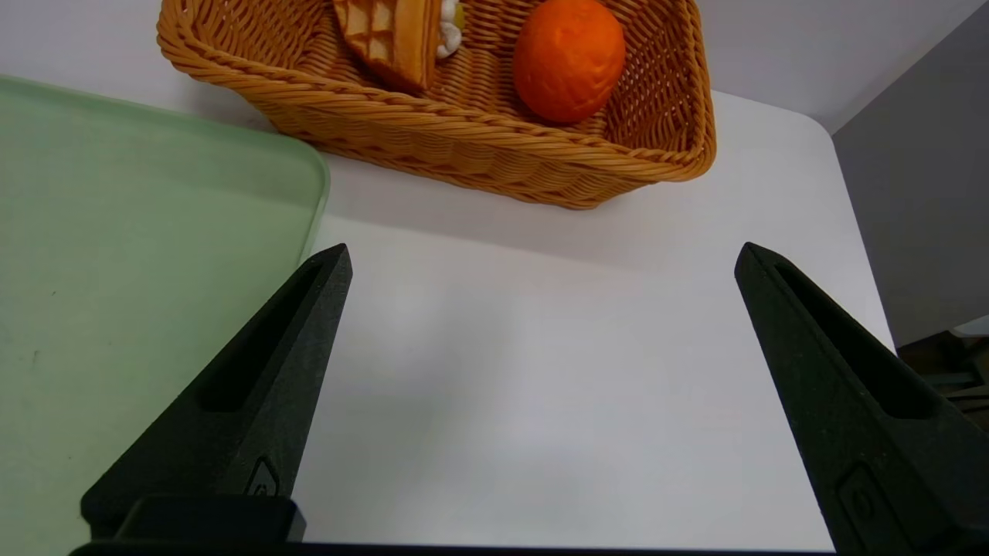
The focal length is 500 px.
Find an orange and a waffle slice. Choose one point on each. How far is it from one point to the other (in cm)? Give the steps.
Orange: pixel (568, 62), depth ≈ 31.1 cm
Waffle slice: pixel (389, 28), depth ≈ 31.4 cm
Gap across the image ≈ 11.4 cm
Depth gap = 31.4 − 31.1 = 0.3 cm
Straight-line distance = √(gap across the image² + depth gap²) = √(11.4² + 0.3²) = 11.4 cm
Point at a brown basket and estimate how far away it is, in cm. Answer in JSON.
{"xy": [461, 136], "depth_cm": 25.0}
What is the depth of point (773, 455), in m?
0.295
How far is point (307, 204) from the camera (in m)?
0.304
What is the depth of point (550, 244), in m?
0.332
